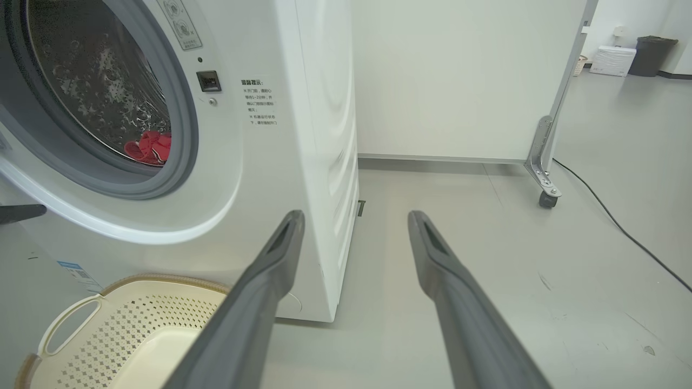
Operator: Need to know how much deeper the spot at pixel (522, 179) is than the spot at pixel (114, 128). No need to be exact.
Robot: 485mm
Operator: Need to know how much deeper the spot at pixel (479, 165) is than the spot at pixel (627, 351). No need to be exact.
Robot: 602mm
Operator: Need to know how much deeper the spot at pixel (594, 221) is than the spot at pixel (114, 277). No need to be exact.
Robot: 223mm
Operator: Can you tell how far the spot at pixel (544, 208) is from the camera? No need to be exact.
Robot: 822mm
